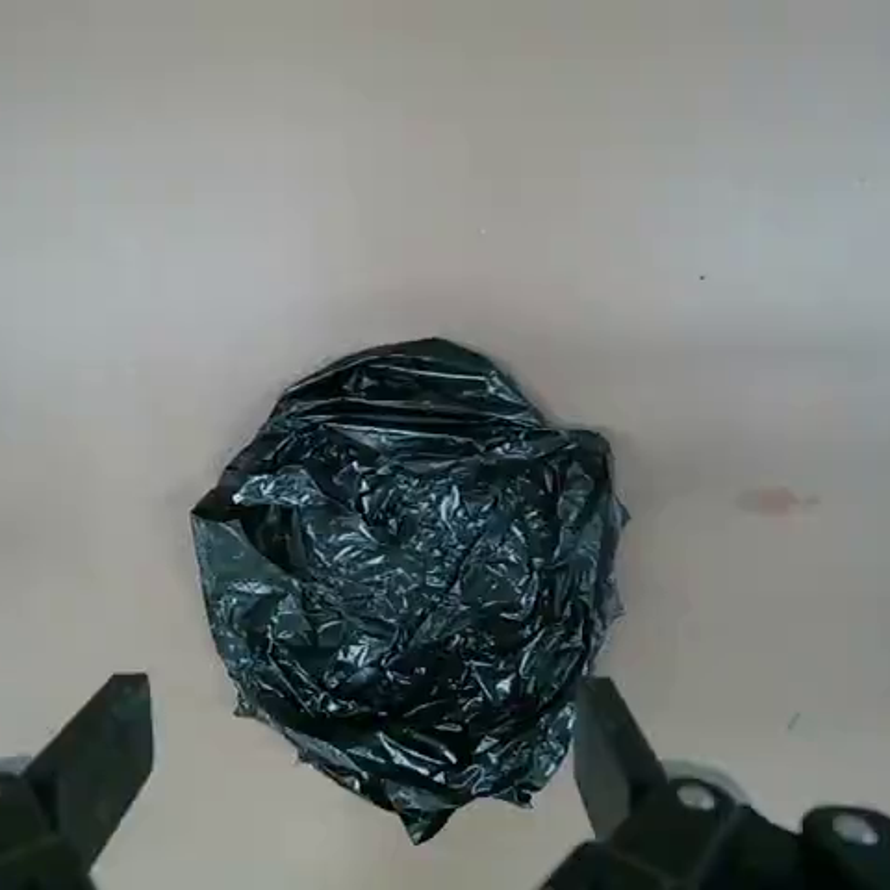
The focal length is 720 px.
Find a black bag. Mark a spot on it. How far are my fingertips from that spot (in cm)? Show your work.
Where the fingertips would meet: pixel (367, 688), depth ≈ 15.6 cm
Black bag: pixel (408, 538), depth ≈ 57.4 cm
Ahead = object depth - fingertip depth = 57.4 - 15.6 = 41.8 cm
Right of the fingertips ≈ 1.1 cm
Down from the fingertips ≈ 1.6 cm
Distance = √(ahead² + right² + down²) = √(41.8² + 1.1² + 1.6²) = 41.8 cm
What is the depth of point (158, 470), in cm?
58.2
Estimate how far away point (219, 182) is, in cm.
53.9
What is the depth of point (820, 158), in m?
0.539
